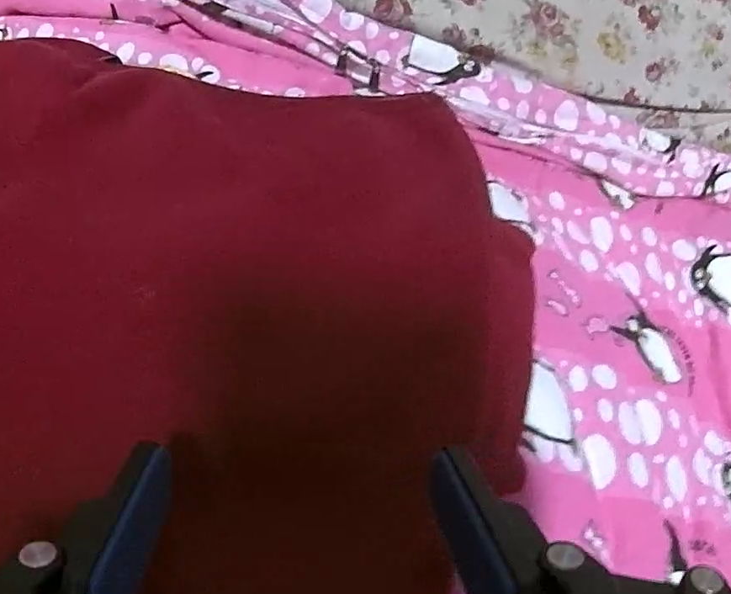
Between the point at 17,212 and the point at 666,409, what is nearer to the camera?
the point at 17,212

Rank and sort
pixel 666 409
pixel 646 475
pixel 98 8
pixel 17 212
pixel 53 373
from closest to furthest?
pixel 53 373
pixel 17 212
pixel 646 475
pixel 666 409
pixel 98 8

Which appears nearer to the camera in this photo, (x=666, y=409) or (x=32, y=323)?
(x=32, y=323)

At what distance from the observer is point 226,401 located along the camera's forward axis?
140mm

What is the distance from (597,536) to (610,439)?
48 millimetres

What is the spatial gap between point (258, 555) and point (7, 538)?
0.228 feet

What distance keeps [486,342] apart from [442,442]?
1.67 inches

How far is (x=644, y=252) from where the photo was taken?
310mm

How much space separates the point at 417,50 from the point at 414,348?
0.758 feet

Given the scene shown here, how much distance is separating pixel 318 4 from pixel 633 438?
0.300 meters

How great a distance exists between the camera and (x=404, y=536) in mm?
133

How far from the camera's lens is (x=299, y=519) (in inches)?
5.07

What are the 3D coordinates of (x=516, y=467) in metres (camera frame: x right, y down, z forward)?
(0.053, 0.057, 0.165)

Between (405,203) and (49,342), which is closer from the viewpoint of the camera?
(49,342)

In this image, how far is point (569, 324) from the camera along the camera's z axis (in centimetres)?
24.6

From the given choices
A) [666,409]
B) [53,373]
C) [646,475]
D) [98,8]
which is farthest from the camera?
[98,8]

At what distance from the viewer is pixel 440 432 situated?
0.150 metres

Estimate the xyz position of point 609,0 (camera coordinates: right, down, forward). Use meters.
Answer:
(0.194, -0.225, 0.316)

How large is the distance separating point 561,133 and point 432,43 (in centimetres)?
10.7

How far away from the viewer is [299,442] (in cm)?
13.9

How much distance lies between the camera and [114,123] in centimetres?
18.9

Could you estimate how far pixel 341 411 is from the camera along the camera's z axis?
0.481 feet

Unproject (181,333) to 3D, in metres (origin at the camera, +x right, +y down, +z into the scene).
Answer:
(-0.055, 0.011, 0.147)
